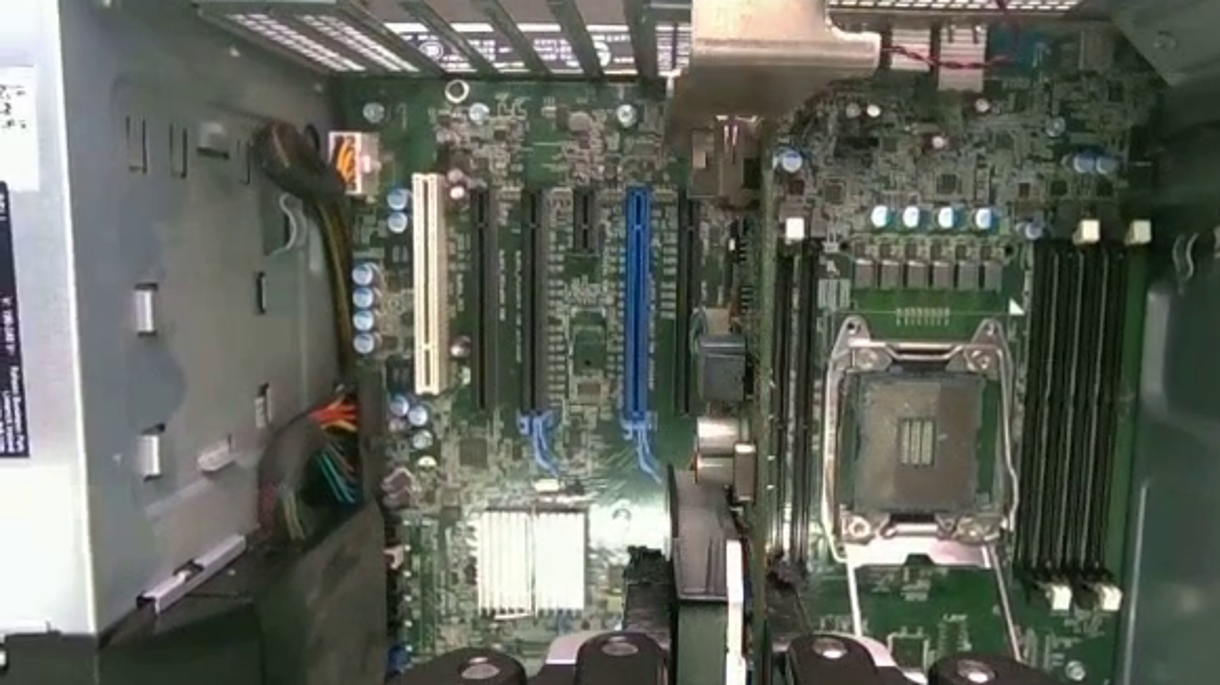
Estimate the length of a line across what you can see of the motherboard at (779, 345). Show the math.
Physical size ≈ 31.7 cm
Opposite edges: (355, 325), (1135, 362)
Size in pixels = sqrt((1135 - 355)^2 + (362 - 325)^2) = 781 px
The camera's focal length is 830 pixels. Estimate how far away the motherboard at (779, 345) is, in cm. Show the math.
Depth = focal length * physical size / size in pixels = 830 * 31.7 / 781 = 33.7 cm
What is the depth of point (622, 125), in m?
0.328
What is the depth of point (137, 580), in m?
0.213
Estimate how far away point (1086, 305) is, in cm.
33.0
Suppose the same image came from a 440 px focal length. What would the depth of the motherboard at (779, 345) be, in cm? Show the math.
Depth = focal length * physical size / size in pixels = 440 * 31.7 / 781 = 17.9 cm
